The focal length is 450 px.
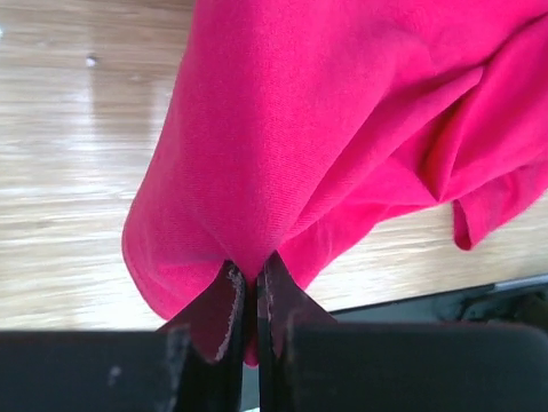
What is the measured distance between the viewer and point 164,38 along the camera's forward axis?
0.792ft

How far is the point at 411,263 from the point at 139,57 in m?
0.300

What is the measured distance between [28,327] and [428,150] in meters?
0.310

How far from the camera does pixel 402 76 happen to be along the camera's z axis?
0.290 metres

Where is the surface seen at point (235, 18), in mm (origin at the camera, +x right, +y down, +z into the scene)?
(-17, -83, 198)

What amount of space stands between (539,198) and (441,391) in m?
0.482

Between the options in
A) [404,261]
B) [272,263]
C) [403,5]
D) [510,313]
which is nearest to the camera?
[272,263]

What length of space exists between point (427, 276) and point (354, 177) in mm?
207

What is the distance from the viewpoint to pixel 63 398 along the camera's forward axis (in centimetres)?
3.0

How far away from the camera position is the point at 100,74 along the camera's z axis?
23.9cm

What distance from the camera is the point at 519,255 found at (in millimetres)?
482

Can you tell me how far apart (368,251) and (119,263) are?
20.6 cm

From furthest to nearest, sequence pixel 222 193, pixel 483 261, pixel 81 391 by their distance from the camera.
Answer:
1. pixel 483 261
2. pixel 222 193
3. pixel 81 391

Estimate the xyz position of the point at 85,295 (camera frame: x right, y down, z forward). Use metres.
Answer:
(-0.130, 0.062, 0.305)

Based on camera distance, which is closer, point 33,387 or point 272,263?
point 33,387

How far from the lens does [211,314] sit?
0.295 feet

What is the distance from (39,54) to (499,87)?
30.0cm

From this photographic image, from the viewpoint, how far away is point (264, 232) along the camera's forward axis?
0.476 ft

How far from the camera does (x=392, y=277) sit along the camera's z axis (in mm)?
420

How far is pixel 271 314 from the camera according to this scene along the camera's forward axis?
90 millimetres

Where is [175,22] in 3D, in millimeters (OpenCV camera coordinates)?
(-53, -99, 240)

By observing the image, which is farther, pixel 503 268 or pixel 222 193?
pixel 503 268

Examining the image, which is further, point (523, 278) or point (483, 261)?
point (523, 278)
